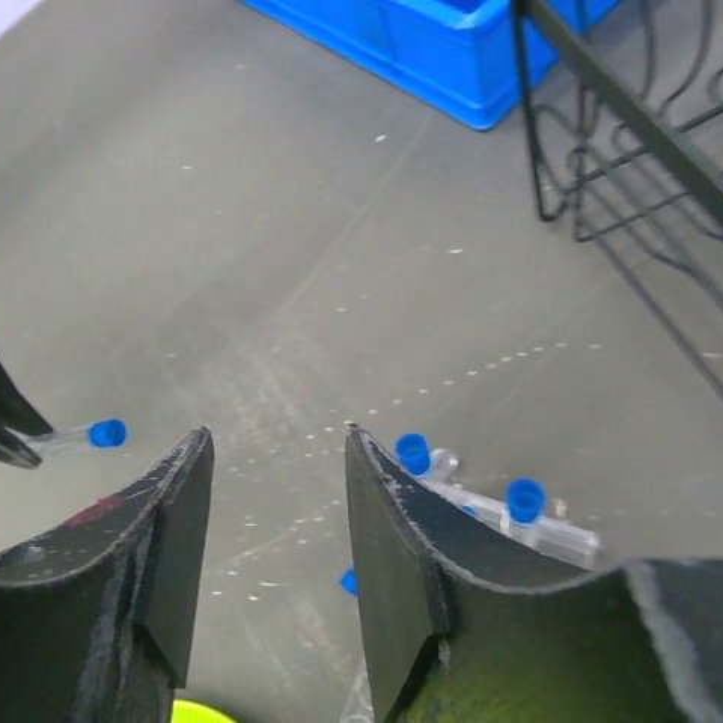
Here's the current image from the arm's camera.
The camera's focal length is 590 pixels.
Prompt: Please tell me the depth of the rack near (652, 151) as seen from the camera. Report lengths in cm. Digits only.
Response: 18.0

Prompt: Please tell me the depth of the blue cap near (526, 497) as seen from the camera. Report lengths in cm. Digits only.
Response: 20.7

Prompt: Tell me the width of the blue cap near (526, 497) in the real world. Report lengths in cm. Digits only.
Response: 1.3

